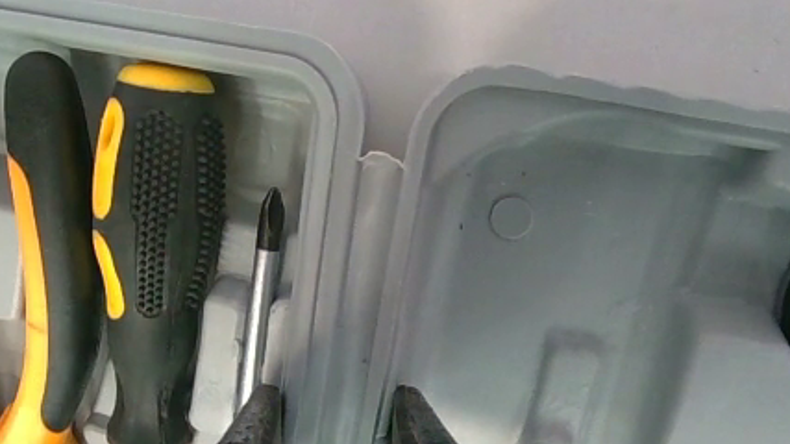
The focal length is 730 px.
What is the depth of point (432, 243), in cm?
13.5
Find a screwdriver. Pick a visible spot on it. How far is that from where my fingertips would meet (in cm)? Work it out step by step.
Where the fingertips would meet: pixel (340, 399), depth ≈ 14.9 cm
Screwdriver: pixel (161, 137), depth ≈ 12.8 cm
Ahead = object depth − fingertip depth = 12.8 − 14.9 = -2.1 cm
Right of the fingertips ≈ -3.1 cm
Down from the fingertips ≈ -4.9 cm
Straight-line distance = √(ahead² + right² + down²) = √((-2.1)² + (-3.1)² + (-4.9)²) = 6.2 cm
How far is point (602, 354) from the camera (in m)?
0.140
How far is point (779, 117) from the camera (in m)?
0.124
